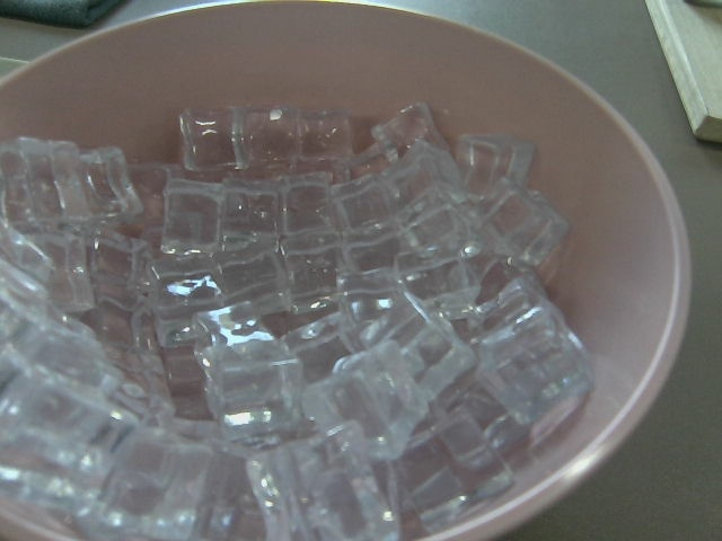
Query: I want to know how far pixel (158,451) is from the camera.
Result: The camera is 9.6 cm from pixel (158,451).
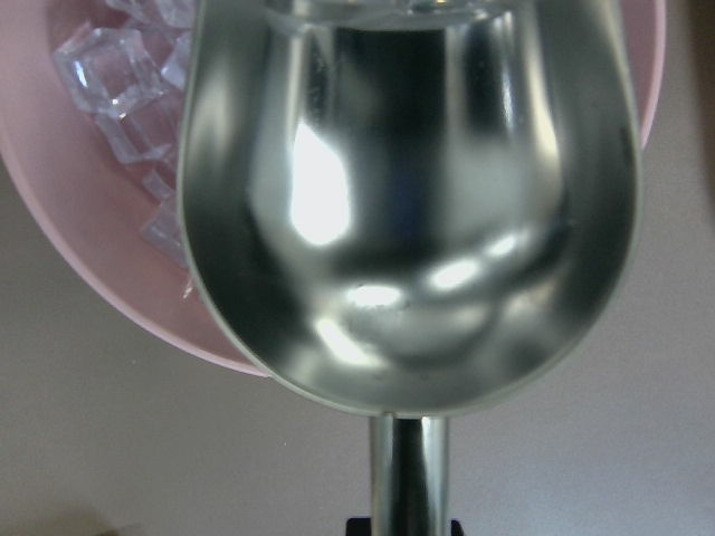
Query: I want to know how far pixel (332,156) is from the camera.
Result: The camera is 12.1 cm from pixel (332,156).
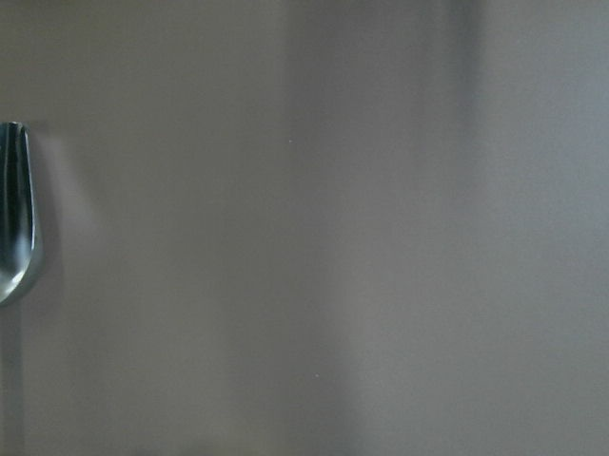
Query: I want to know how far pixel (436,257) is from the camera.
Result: The camera is 32.0 cm from pixel (436,257).
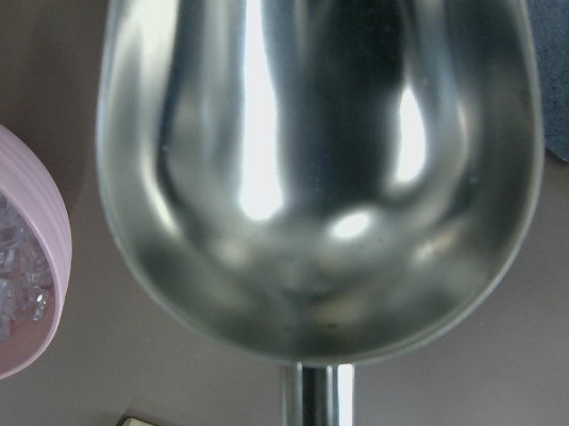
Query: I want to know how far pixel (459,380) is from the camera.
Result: The camera is 45.4 cm from pixel (459,380).
